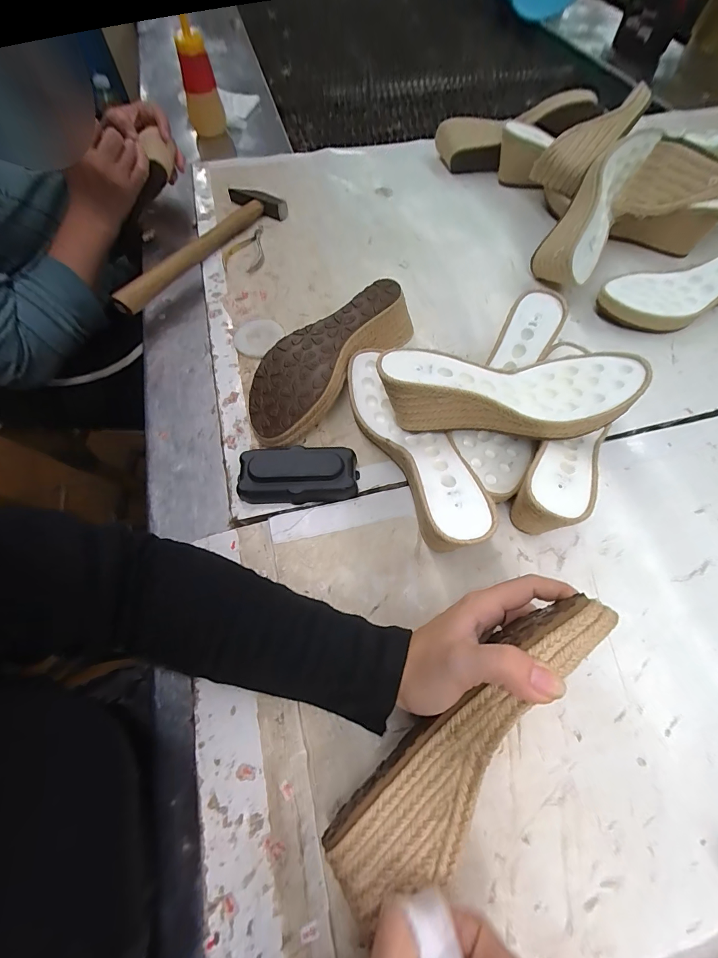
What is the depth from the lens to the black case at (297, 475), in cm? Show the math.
Edge pixels: (238, 475), (359, 475)
True span parallel to the image plane ≈ 11.2 cm
Span in pixels = 359 − 238 = 121 px
Focal length ≈ 390 px
Depth = focal length × true span ÷ span in pixels = 390 × 11.2 ÷ 121 = 36.1 cm
